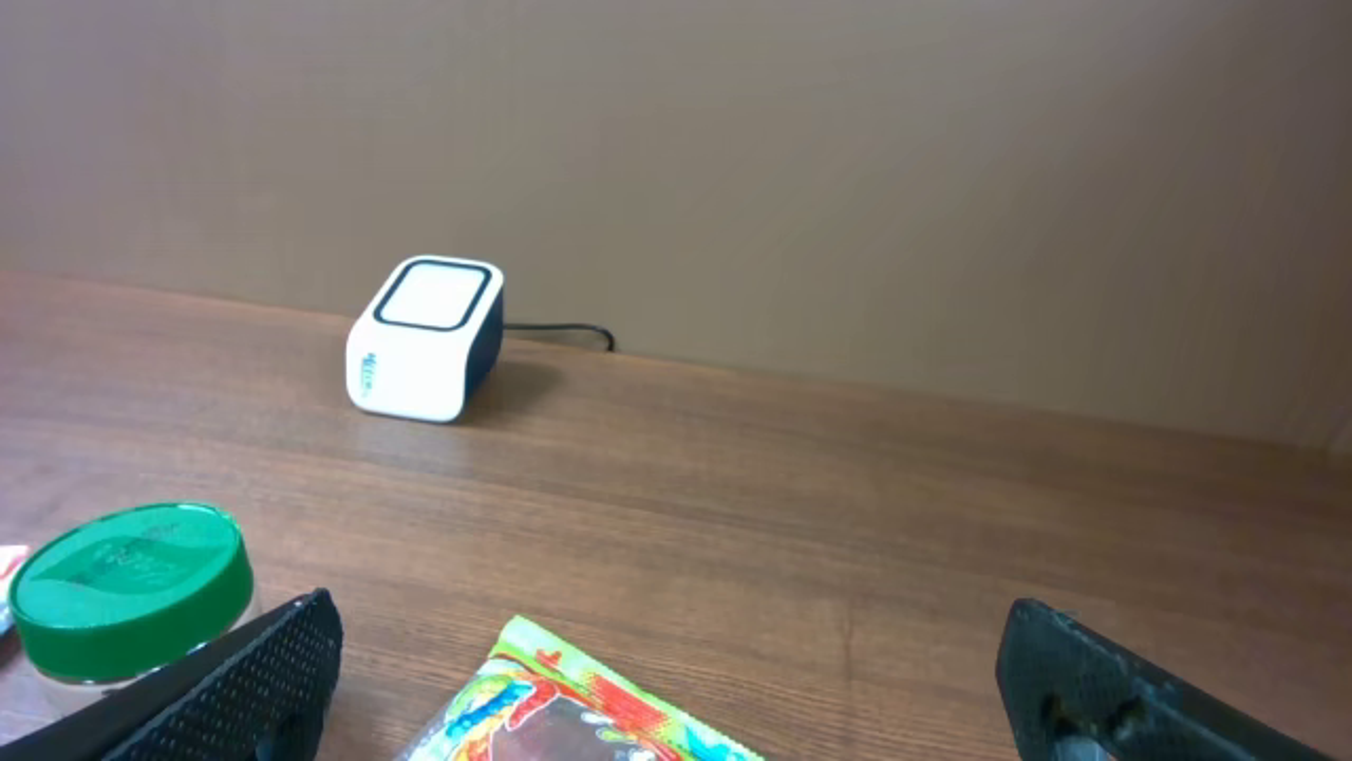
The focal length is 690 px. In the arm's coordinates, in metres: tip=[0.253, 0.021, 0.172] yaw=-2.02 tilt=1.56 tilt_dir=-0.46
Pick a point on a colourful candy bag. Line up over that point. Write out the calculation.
Colourful candy bag: pixel (546, 707)
Spot straight below the gripper: below the image
Gap right in the image: about -0.031 m
Gap up in the image: about 0.103 m
Image right, in the arm's axes = (cos(yaw), sin(yaw)) = (cos(-2.02), sin(-2.02)) = (-0.434, -0.901)
Image up, in the arm's axes = (-sin(yaw), cos(yaw)) = (0.901, -0.434)
Move = gap right * image right + gap up * image up = -0.031 * (-0.434, -0.901) + 0.103 * (0.901, -0.434) = (0.106, -0.017) m
Goal = tip + move = (0.253, 0.021) + (0.106, -0.017) = (0.359, 0.004) m
Distance to move = sqrt(0.106^2 + (-0.017)^2) = 0.107 m
Lined up before moving (within 0.02 m)? 0.107 >= 0.02, so no
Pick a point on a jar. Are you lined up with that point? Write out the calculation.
Jar: pixel (134, 590)
Spot straight below the gripper: below the image
Gap right in the image: about -0.166 m
Gap up in the image: about 0.100 m
Image right, in the arm's axes = (cos(yaw), sin(yaw)) = (cos(-2.02), sin(-2.02)) = (-0.434, -0.901)
Image up, in the arm's axes = (-sin(yaw), cos(yaw)) = (0.901, -0.434)
Move = gap right * image right + gap up * image up = -0.166 * (-0.434, -0.901) + 0.100 * (0.901, -0.434) = (0.162, 0.106) m
Goal = tip + move = (0.253, 0.021) + (0.162, 0.106) = (0.415, 0.127) m
Distance to move = sqrt(0.162^2 + 0.106^2) = 0.194 m
Lined up (within 0.02 m)? 0.194 >= 0.02, so no
